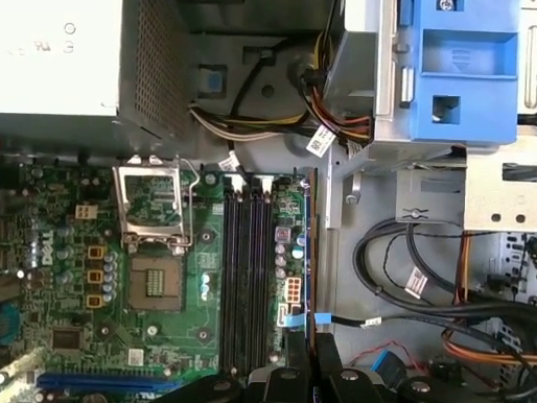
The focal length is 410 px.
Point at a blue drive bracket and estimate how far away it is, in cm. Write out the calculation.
Pixel: (461, 8)
Edges: (410, 53), (517, 53)
Apparent size = 517 - 410 = 107 px
Physical size ≈ 4.1 cm
Distance = focal length · physical size / apparent size = 410 · 4.1 / 107 = 15.7 cm
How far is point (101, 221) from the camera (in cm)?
31.2
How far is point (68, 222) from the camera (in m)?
0.308
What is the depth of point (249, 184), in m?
0.300
